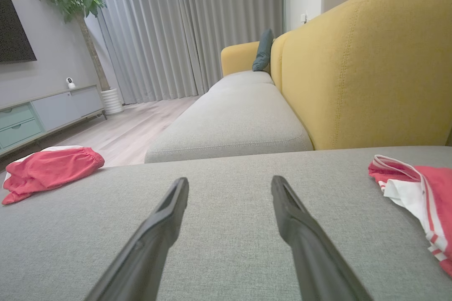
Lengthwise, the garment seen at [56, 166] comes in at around 23.2 centimetres.
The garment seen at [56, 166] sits 46.7 centimetres from the camera.
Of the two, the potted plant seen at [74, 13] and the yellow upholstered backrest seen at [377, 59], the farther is the potted plant.
